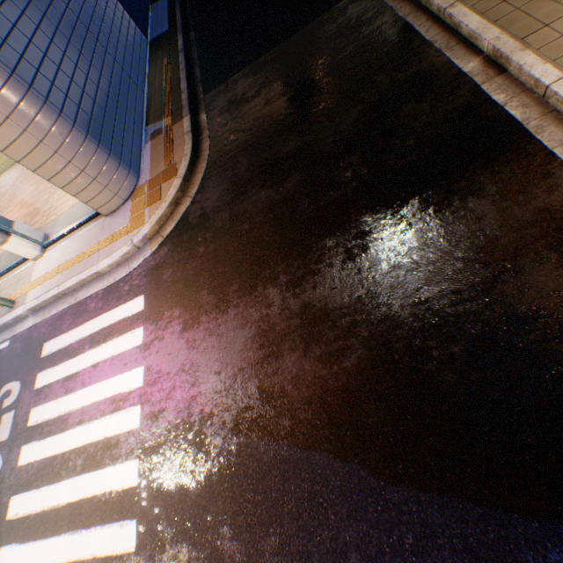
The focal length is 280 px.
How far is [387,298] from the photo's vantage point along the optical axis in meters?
3.74

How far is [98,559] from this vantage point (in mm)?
4059

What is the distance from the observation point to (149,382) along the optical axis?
4.93 metres

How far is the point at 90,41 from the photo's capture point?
7805 mm

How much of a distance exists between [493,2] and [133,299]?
844cm

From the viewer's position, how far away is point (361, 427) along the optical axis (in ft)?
10.8

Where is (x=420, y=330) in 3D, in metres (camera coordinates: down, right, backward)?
(0.60, 1.69, -3.43)

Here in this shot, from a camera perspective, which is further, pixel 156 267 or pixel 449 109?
pixel 156 267

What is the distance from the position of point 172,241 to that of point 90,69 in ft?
17.7

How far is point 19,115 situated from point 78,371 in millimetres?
5056

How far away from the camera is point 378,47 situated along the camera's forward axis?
5773 mm

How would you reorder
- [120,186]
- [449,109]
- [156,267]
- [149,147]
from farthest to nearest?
1. [149,147]
2. [120,186]
3. [156,267]
4. [449,109]

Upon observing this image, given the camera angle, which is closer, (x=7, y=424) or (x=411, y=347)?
(x=411, y=347)

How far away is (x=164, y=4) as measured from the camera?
12.9 metres

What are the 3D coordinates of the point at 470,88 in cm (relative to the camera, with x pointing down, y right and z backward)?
(-306, 299, -446)

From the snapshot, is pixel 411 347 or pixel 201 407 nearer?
pixel 411 347

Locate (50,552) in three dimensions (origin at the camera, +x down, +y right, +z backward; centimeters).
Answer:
(427, -364, -444)

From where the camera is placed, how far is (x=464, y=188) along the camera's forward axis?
387cm

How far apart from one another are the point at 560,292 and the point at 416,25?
5753 mm

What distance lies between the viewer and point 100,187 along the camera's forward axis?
22.1 feet

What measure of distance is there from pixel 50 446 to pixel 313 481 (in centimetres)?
524

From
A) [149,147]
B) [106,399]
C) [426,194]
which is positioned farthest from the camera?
[149,147]

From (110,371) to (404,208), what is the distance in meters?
5.97
